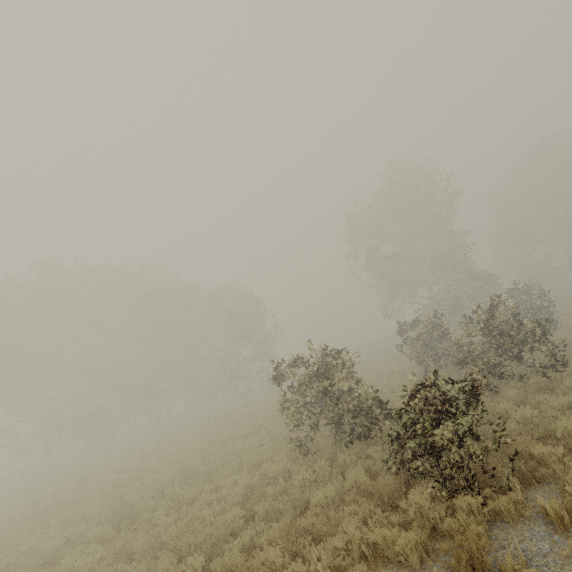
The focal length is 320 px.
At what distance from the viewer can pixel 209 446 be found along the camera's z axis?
15655 mm

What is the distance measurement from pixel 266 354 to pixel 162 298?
468 inches

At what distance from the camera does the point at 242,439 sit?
50.2 feet

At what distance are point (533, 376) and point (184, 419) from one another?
25917mm

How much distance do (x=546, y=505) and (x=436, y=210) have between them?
92.3 ft

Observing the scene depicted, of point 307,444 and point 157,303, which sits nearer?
point 307,444

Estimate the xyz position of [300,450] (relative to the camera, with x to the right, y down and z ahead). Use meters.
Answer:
(0.44, 5.09, 9.62)

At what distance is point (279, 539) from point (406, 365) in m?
16.8

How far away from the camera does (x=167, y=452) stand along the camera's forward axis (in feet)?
55.7

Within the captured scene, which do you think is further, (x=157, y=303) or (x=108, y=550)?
(x=157, y=303)

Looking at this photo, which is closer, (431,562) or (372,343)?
(431,562)

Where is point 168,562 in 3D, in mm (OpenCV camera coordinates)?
(-2372, 5601, 6245)

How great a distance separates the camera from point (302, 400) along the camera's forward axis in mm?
9937

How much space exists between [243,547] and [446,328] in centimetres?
1309

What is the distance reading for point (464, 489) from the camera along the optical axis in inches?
246

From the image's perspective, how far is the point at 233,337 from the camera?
3070 centimetres

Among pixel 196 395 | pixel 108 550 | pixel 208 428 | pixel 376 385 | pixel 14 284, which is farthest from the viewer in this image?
pixel 196 395

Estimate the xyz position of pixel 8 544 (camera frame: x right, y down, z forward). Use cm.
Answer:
(-983, 920, 1105)

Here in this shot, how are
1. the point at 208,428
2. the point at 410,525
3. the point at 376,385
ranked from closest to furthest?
the point at 410,525, the point at 376,385, the point at 208,428

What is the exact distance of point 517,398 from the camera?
30.3 feet

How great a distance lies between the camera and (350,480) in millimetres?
7440
